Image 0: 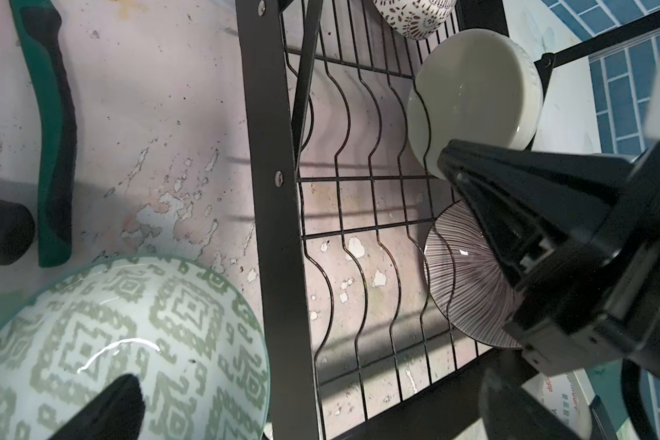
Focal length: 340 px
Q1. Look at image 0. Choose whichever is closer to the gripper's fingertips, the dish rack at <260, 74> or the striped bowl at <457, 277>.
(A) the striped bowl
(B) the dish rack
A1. B

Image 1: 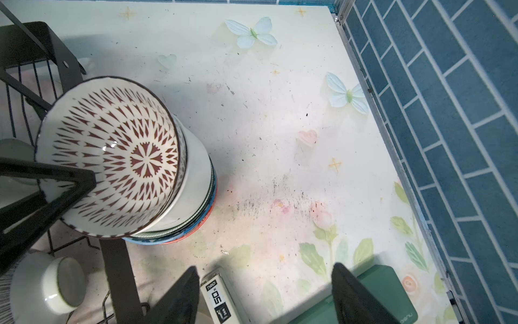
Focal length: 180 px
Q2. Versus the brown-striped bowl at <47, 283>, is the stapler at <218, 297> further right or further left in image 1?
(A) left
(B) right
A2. B

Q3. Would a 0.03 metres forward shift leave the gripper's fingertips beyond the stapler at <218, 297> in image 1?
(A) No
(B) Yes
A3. A

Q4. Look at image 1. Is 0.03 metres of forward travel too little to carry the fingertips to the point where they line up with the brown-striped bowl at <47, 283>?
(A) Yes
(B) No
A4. A

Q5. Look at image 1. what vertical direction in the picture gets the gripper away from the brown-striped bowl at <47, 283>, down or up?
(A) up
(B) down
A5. A

